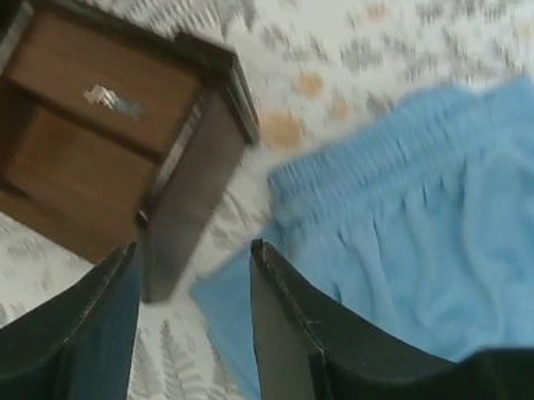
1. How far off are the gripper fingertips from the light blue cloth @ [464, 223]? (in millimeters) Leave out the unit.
201
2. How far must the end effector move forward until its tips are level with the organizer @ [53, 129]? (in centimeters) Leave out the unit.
13.9
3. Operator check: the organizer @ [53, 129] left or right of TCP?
left
